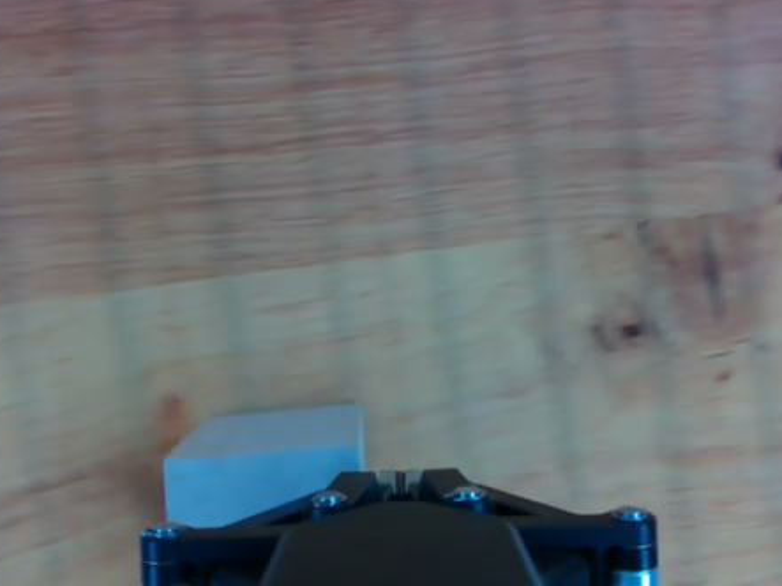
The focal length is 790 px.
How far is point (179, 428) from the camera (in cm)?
30.5
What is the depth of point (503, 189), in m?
0.308
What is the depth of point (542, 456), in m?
0.312
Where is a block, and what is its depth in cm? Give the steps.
Pixel: (262, 459)
Endpoints: (165, 476), (362, 456)
Size in pixels = sqrt((362 - 165)**2 + (476 - 456)**2) = 198 px
Actual size ~ 5.8 cm
Depth = focal length * actual size / size in pixels = 790 * 5.8 / 198 = 23.1 cm
